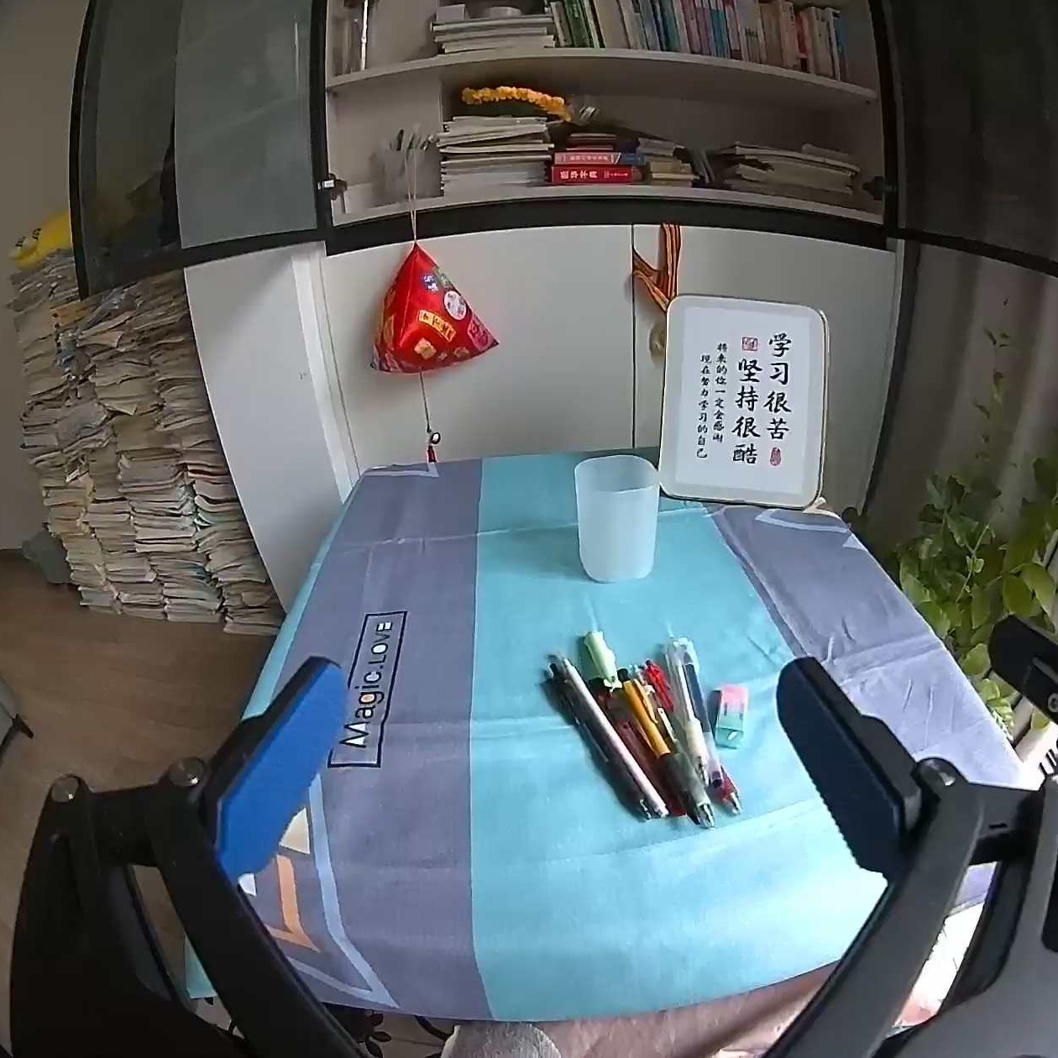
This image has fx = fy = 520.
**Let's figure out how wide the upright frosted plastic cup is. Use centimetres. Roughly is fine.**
7 cm

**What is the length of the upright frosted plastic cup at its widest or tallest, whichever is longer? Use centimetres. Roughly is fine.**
11 cm

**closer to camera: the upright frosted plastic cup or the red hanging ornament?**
The upright frosted plastic cup

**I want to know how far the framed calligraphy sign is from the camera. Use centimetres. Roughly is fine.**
55 cm

